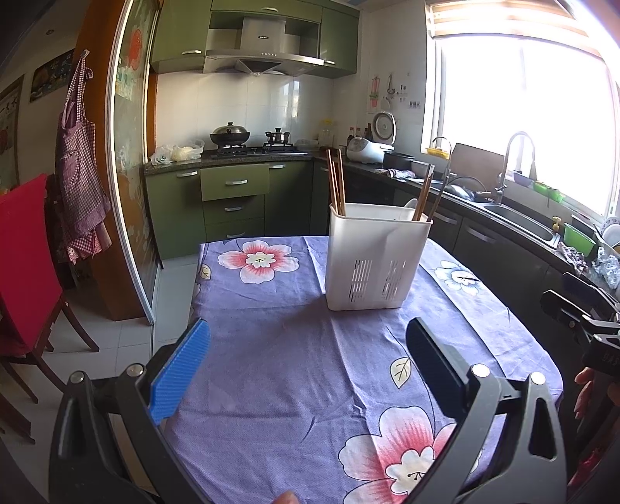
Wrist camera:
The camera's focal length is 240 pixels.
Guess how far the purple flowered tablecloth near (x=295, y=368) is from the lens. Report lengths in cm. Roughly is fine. around 27 cm
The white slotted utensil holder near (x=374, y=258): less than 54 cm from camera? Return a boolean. true
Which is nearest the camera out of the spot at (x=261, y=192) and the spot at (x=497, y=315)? the spot at (x=497, y=315)
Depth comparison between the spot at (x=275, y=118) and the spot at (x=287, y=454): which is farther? the spot at (x=275, y=118)
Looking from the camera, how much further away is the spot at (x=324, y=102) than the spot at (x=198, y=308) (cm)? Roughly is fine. around 177 cm
